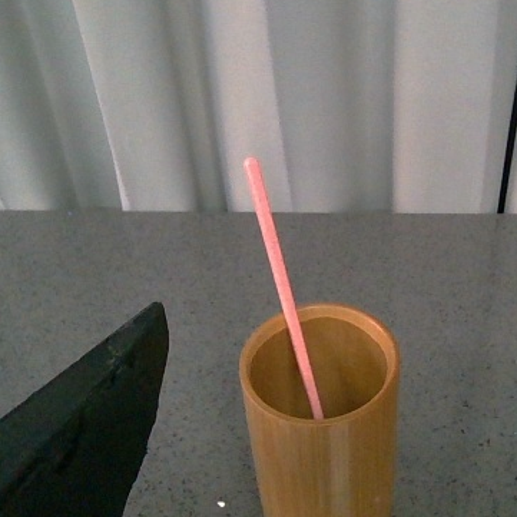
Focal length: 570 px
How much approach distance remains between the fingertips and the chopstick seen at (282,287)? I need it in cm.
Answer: Still 17.0 centimeters.
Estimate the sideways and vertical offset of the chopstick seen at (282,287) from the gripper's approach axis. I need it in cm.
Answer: You'd move 4.2 centimeters to the left and 13.2 centimeters down.
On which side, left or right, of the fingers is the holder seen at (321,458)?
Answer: The holder seen at (321,458)? left.
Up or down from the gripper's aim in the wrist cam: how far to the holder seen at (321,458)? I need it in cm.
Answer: Estimate: 17.2 centimeters down.
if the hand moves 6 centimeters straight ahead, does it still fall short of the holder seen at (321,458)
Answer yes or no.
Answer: yes
